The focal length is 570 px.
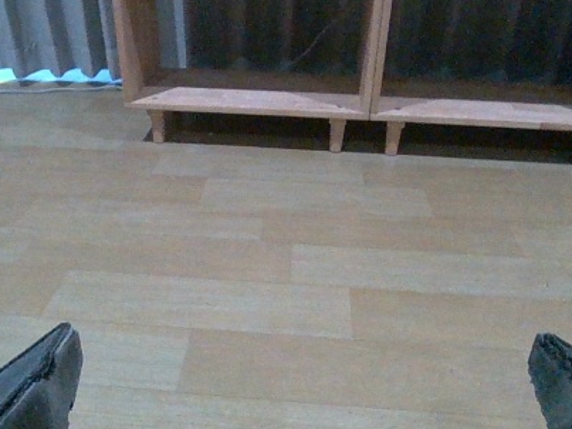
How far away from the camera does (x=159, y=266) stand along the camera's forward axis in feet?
3.182

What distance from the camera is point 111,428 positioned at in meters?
0.676

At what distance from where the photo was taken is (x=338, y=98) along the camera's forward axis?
1.493 m

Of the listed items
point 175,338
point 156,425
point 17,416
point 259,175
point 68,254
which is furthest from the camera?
point 259,175

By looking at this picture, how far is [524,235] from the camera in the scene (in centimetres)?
112.1

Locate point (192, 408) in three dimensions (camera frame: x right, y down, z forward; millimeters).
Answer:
(-120, 248, 712)

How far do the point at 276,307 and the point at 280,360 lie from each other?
11.3 cm

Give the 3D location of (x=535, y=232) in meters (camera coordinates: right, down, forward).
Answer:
(0.488, 0.035, 1.134)

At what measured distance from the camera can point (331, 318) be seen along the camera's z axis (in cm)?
87.8

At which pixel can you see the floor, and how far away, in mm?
(268, 266), 986 mm

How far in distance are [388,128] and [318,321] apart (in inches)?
27.37

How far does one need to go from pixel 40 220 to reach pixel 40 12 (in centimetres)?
91.8

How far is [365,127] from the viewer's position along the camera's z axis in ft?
5.133

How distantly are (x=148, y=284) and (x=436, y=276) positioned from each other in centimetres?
49.0

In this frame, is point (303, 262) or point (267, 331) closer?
point (267, 331)

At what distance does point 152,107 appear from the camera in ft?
4.608

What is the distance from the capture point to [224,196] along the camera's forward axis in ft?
3.914

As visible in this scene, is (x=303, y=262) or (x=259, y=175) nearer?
(x=303, y=262)
